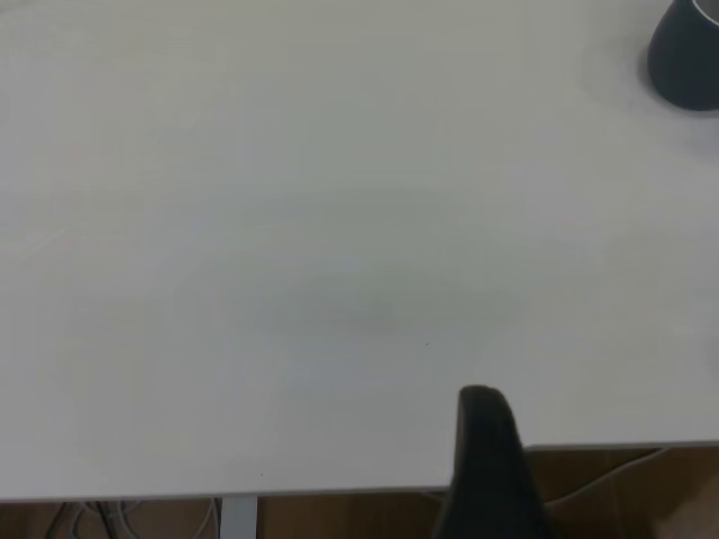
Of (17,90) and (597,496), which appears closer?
(17,90)

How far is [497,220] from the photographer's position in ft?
1.749

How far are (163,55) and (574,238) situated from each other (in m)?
0.384

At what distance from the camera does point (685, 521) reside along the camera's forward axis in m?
1.220

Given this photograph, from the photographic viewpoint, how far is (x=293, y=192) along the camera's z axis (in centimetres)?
54.6

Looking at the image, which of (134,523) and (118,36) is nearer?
(118,36)

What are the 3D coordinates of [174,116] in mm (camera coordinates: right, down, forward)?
(-161, -136, 580)

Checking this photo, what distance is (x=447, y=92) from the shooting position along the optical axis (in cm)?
58.6

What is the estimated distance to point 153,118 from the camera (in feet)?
1.901

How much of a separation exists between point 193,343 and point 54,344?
9.9cm

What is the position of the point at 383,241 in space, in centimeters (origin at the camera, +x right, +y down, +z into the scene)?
(1.3, -2.7, 52.6)

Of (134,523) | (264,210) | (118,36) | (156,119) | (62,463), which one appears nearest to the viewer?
(62,463)

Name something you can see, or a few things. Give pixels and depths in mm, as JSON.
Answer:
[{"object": "grey cup", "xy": [688, 56], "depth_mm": 526}]

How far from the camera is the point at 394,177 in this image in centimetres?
55.1

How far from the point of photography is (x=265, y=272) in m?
0.517

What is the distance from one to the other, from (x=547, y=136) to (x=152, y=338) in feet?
1.143

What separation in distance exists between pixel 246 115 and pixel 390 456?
306mm

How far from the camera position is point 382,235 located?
1.735 feet
